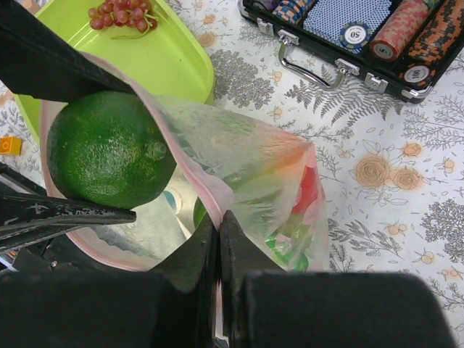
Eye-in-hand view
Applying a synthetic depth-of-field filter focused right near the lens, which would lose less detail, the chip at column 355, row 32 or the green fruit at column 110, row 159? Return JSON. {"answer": "the green fruit"}
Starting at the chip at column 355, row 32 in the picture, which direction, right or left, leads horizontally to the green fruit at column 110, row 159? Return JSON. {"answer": "left"}
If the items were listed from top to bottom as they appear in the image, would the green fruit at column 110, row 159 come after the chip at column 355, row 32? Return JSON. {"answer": "yes"}
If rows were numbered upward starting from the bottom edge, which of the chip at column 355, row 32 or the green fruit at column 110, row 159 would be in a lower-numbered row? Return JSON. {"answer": "the green fruit"}
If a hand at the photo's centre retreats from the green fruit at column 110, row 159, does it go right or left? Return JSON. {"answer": "right"}
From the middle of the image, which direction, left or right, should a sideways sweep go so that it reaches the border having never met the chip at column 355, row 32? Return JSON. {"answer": "left"}
